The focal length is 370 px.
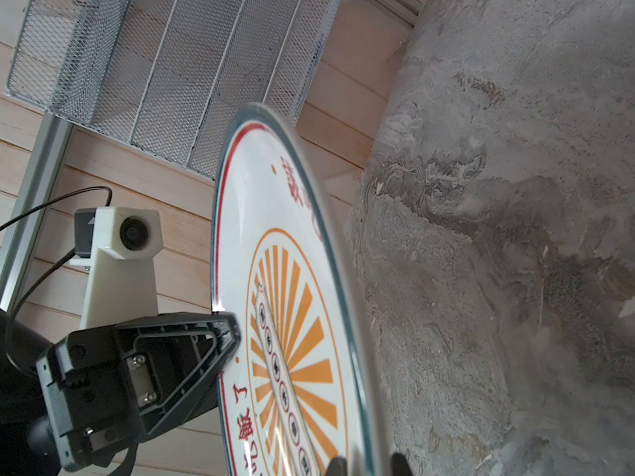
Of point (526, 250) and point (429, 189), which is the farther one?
point (429, 189)

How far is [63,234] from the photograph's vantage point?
0.608 metres

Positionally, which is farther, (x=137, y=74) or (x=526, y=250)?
(x=137, y=74)

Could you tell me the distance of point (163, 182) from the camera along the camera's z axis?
63.5 centimetres

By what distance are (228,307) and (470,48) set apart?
0.367 m

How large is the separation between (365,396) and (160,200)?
0.635 m

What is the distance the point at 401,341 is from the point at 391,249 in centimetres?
11.8

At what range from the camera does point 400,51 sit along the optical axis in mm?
636

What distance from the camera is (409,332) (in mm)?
322

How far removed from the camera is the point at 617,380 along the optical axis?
0.482 feet

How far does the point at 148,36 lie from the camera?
58.6 cm

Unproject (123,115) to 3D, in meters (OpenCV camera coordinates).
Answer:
(-0.273, -0.163, 0.585)

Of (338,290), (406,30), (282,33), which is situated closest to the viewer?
(338,290)

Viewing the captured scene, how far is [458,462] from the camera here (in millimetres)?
218

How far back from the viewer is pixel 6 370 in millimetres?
261

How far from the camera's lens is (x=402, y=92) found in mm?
565

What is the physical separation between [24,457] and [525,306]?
14.04 inches

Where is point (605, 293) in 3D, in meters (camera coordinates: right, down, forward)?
(0.146, 0.026, 0.166)

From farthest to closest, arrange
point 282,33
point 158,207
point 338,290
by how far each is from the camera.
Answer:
point 158,207, point 282,33, point 338,290

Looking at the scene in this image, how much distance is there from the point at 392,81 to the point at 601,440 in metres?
0.636

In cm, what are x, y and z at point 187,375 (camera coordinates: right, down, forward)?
(-7.8, 8.0, 23.4)

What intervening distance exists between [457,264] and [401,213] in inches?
5.65

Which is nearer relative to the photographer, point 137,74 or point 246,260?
point 246,260
